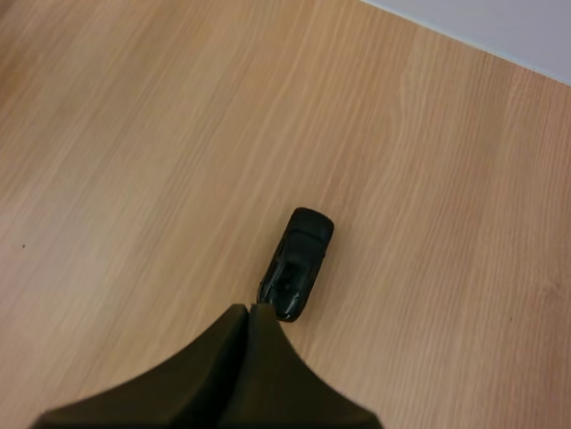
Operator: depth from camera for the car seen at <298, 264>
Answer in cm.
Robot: approx. 21.1 cm
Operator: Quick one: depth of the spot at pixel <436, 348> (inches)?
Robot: approx. 8.9 in
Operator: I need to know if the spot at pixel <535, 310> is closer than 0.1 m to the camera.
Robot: nope
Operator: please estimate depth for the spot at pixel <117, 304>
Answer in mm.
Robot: approx. 213 mm
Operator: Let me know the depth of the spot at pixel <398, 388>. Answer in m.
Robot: approx. 0.217 m
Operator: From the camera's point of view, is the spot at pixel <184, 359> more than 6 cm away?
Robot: yep
